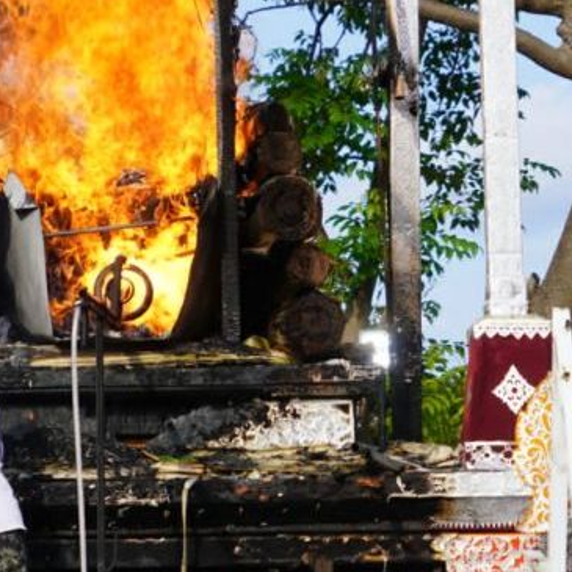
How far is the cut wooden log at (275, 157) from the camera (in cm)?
1126.6
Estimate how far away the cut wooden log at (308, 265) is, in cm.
1084.4
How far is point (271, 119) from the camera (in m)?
11.383
